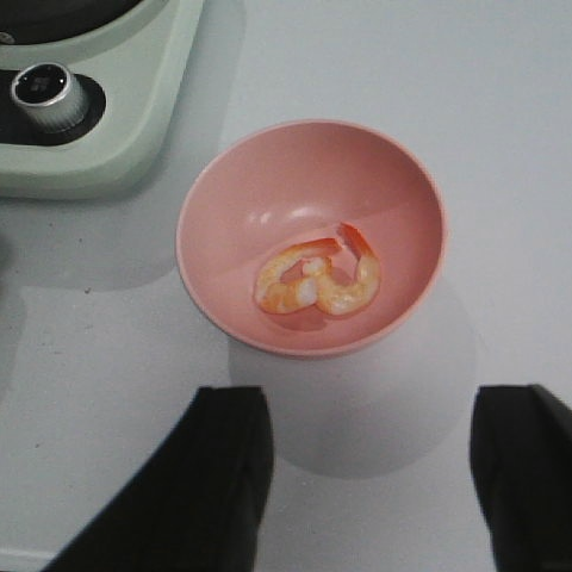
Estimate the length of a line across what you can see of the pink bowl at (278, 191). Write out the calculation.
Actual size ~ 13.3 cm
Edge pixels: (176, 238), (445, 238)
Size in pixels = 445 - 176 = 269 px
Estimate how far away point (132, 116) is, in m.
0.326
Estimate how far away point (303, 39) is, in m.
0.431
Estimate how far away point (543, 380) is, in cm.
31.9
